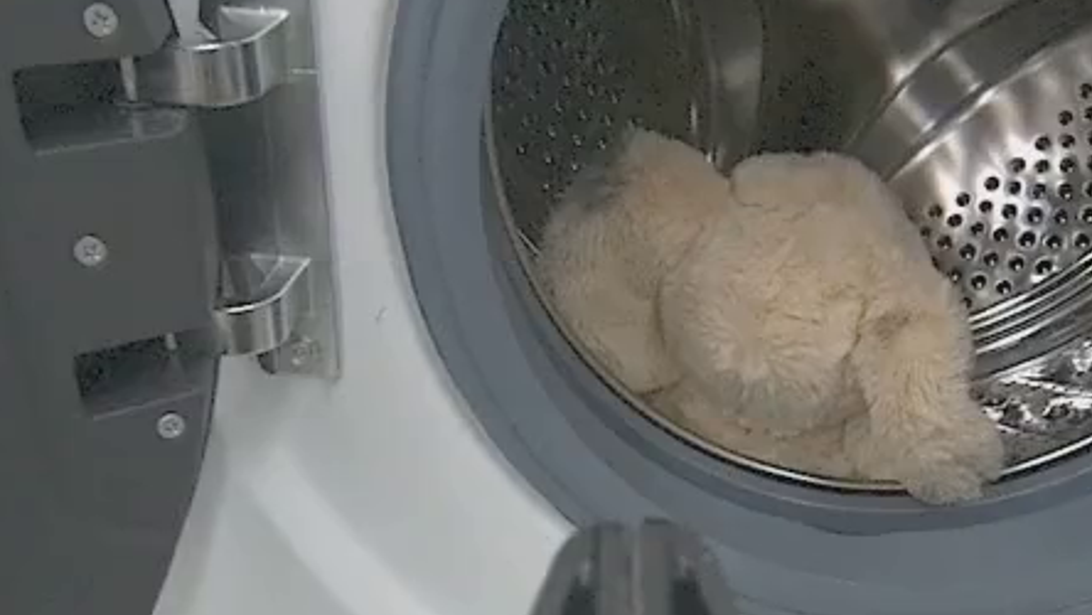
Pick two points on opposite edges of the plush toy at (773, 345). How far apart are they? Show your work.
Actual span ≈ 12.7 cm
Opposite edges: (748, 457), (817, 154)
Span in pixels = √((817 - 748)² + (457 - 154)²) = 311 px
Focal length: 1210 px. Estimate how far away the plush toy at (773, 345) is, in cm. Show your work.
Distance from the camera = focal length × actual span / span in pixels = 1210 × 12.7 / 311 = 49.4 cm
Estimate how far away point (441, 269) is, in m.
0.38
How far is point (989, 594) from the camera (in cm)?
43.8
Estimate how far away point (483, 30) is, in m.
0.34
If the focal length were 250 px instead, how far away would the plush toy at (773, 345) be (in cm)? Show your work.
Distance from the camera = focal length × actual span / span in pixels = 250 × 12.7 / 311 = 10.2 cm
